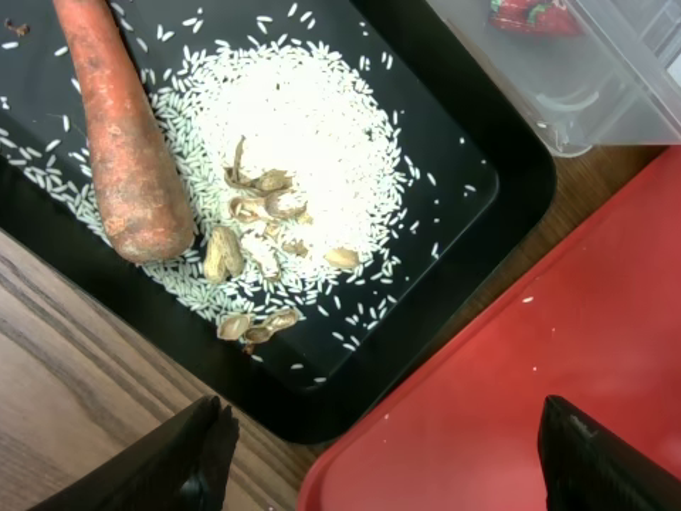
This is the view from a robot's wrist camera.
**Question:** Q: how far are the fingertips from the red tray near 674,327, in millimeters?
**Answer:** 283

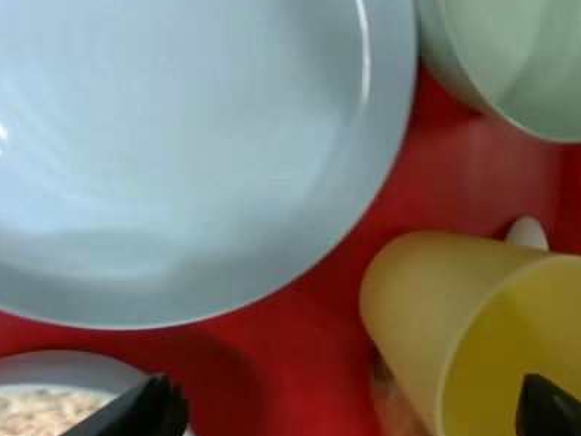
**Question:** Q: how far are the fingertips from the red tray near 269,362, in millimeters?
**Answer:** 120

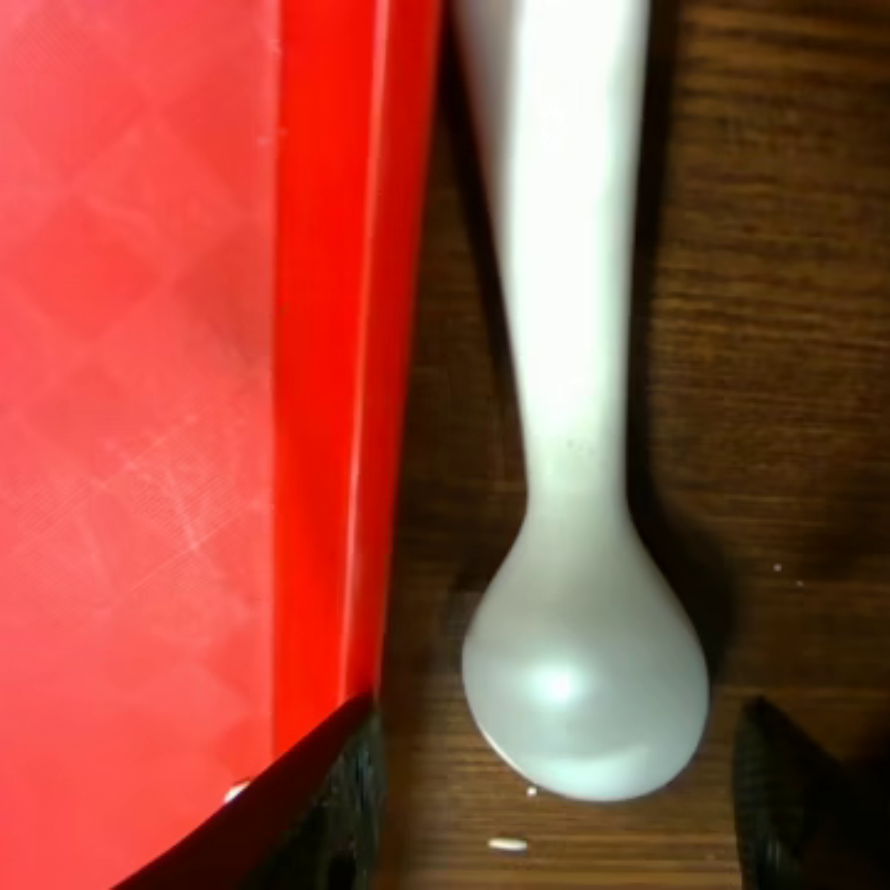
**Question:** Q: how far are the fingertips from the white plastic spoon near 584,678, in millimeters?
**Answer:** 10

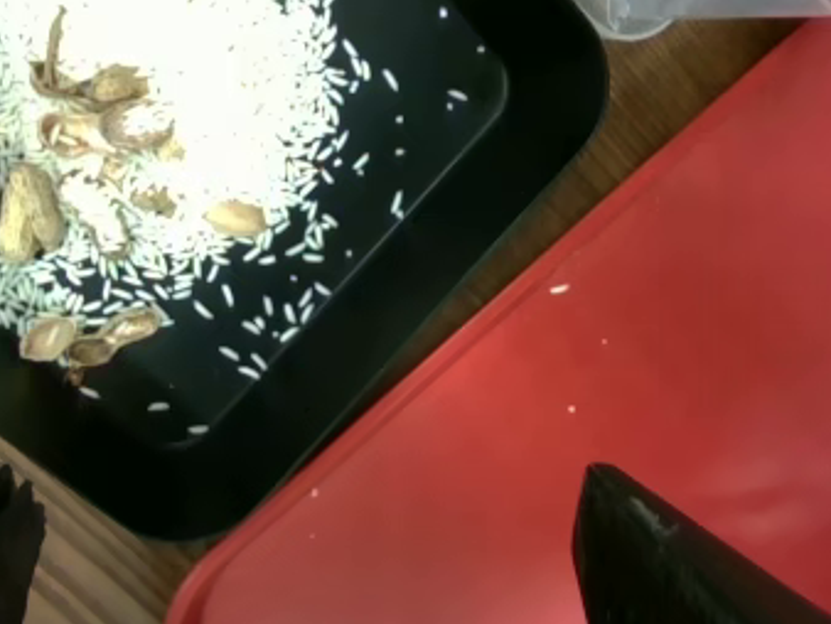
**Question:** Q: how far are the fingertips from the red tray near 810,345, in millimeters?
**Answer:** 282

